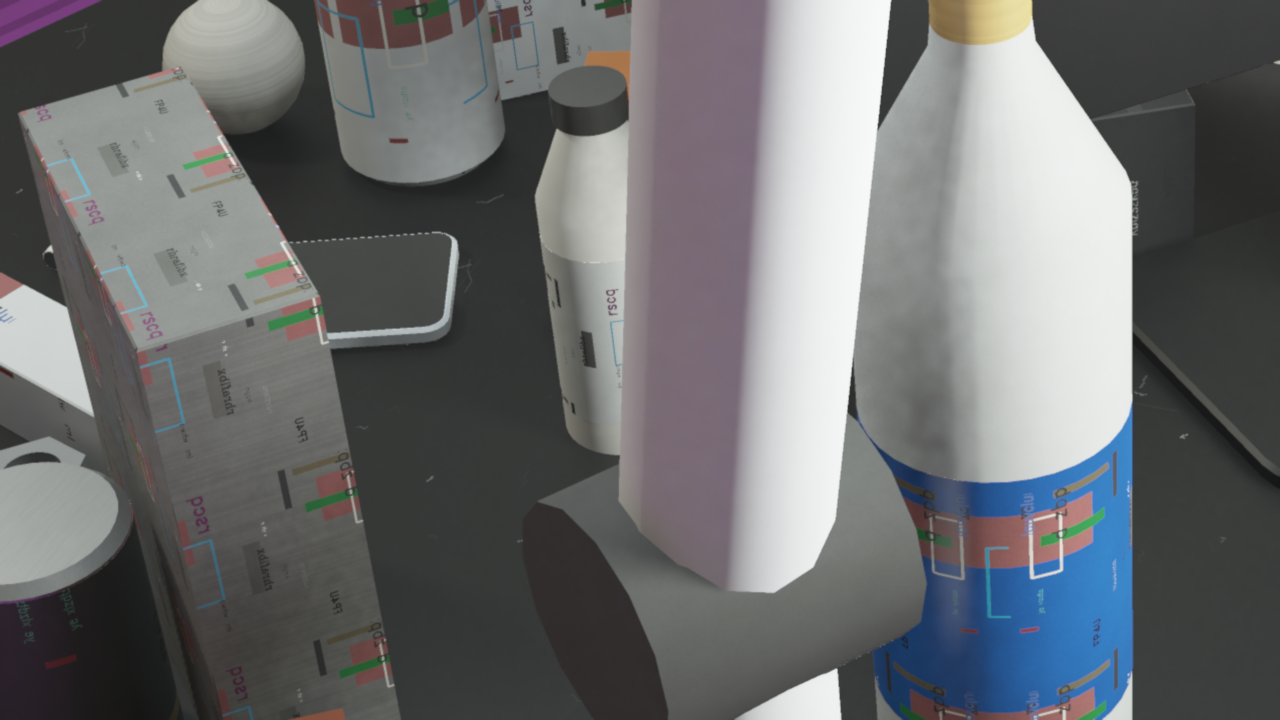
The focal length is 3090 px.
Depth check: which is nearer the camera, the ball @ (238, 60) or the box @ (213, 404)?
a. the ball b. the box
b. the box
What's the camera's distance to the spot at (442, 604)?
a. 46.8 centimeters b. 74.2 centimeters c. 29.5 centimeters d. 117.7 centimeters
d. 117.7 centimeters
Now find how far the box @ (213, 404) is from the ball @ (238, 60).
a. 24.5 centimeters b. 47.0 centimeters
b. 47.0 centimeters
